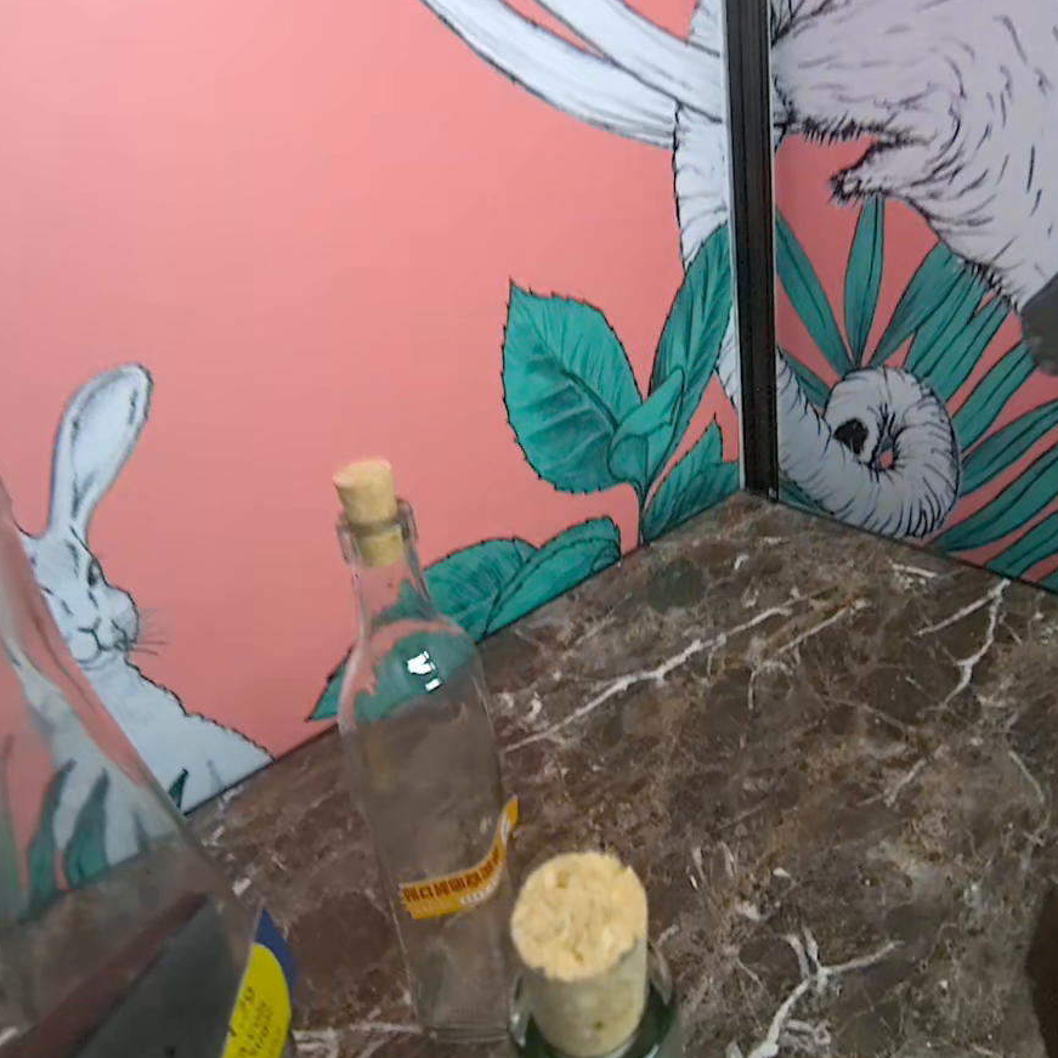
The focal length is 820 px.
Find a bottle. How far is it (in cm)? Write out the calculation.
Pixel: (412, 711)
Opposite edges: (346, 770), (493, 732)
Apparent span = √((493 − 346)² + (770 − 732)²) = 152 px
Actual span ≈ 6.1 cm
Distance = focal length × actual span ÷ apparent span = 820 × 6.1 ÷ 152 = 32.9 cm
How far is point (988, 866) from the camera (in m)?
0.455
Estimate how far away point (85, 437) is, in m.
0.509
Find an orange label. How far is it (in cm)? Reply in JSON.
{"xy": [436, 898], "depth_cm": 36.0}
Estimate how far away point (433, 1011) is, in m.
0.393
